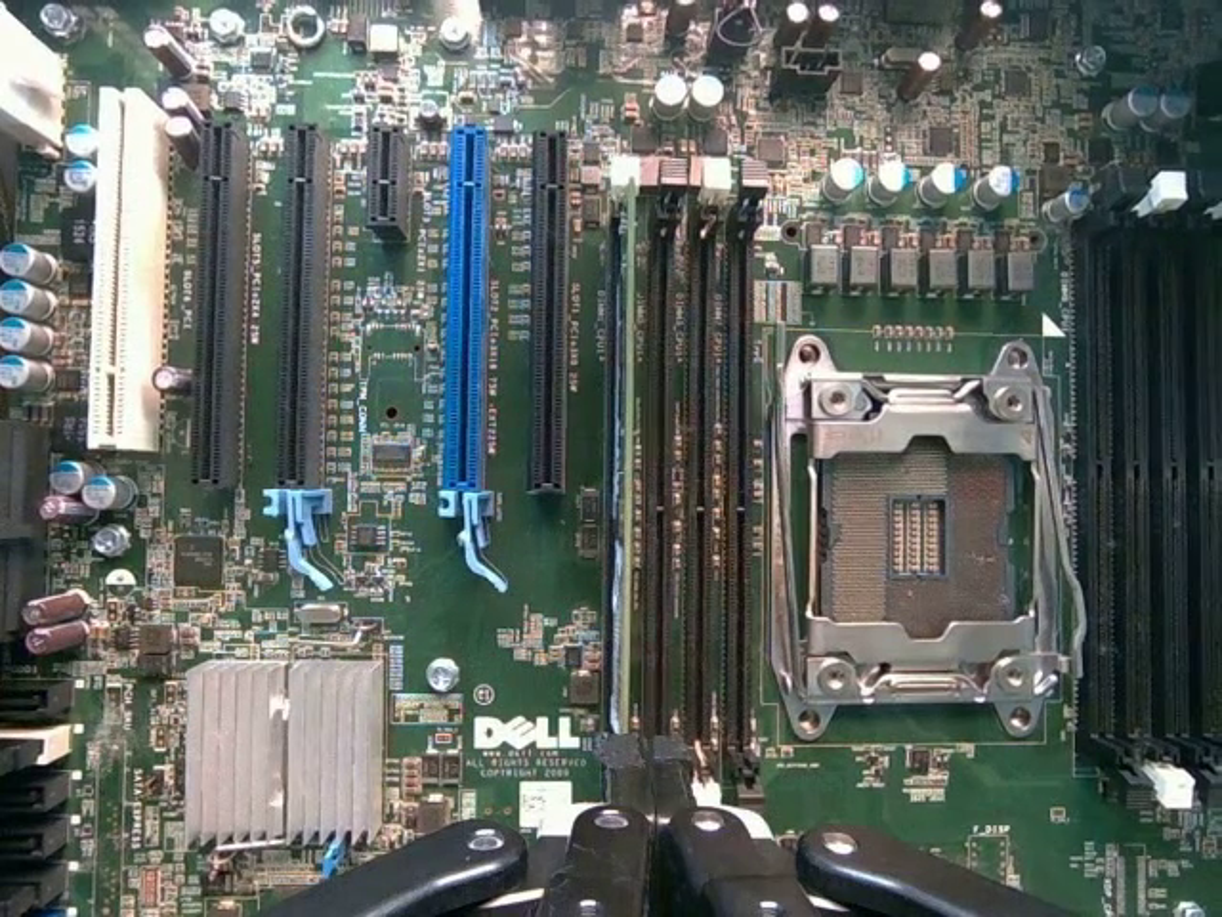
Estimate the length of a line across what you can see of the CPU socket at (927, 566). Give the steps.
Real size ≈ 8.4 cm
Opposite edges: (927, 377), (927, 703)
Apparent size = 703 − 377 = 326 px
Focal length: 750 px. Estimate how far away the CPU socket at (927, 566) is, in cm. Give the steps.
Depth = focal length × real size / apparent size = 750 × 8.4 / 326 = 19.3 cm
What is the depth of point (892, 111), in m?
0.202
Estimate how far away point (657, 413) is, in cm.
19.4
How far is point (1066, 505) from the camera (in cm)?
20.0
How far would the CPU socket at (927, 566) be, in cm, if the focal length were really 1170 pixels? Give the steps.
Depth = focal length × real size / apparent size = 1170 × 8.4 / 326 = 30.1 cm
